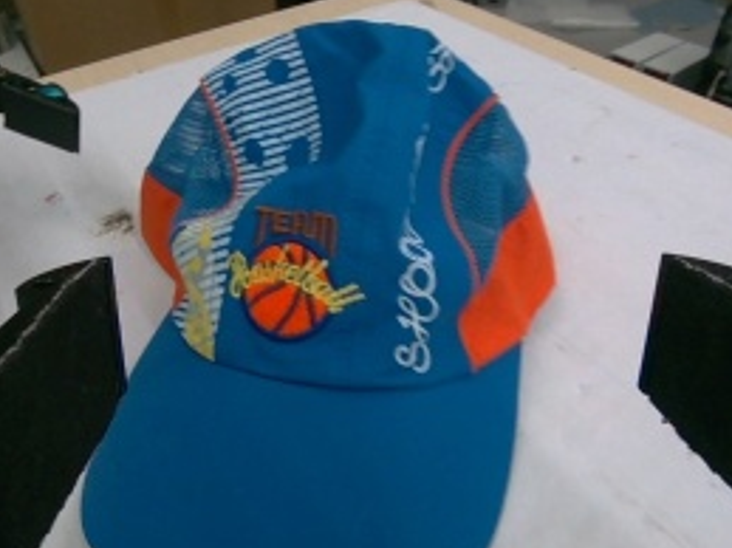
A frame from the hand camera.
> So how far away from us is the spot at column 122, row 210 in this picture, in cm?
33.3cm
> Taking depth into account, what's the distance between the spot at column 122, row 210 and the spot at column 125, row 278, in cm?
5.7cm
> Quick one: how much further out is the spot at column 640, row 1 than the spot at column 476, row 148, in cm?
204.3cm
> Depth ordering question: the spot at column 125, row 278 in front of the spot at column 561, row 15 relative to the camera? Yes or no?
Yes
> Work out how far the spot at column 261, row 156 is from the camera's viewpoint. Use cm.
25.4cm
